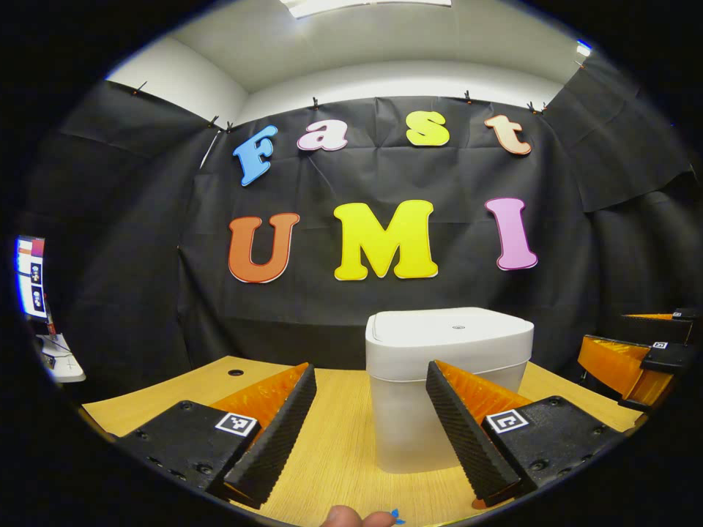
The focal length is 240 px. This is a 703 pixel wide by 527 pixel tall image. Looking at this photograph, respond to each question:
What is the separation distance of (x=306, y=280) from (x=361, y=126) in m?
0.730

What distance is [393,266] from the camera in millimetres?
693

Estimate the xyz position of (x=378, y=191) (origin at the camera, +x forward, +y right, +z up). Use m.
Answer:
(0.751, 0.089, 0.277)

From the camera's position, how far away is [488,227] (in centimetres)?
65.1

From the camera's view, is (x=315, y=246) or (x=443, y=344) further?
(x=315, y=246)

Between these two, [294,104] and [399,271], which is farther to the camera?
[294,104]

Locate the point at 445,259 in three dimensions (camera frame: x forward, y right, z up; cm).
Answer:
(67.5, 28.8, 1.5)

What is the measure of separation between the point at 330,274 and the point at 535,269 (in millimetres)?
687

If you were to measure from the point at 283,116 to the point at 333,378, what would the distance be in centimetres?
121.7

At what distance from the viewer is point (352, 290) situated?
68.4cm

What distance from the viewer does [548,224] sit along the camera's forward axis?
0.610 metres

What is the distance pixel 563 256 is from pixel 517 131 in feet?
2.187

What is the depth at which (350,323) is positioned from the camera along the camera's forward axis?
2.168 ft

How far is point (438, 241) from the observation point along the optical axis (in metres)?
0.686

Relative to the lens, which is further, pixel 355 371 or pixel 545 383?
pixel 355 371

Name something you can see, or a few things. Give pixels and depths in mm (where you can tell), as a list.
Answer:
- white garbage bin (408,408): 186 mm
- wooden desk (340,454)

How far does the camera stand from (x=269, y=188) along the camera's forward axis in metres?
0.810

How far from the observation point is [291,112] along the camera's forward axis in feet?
2.815
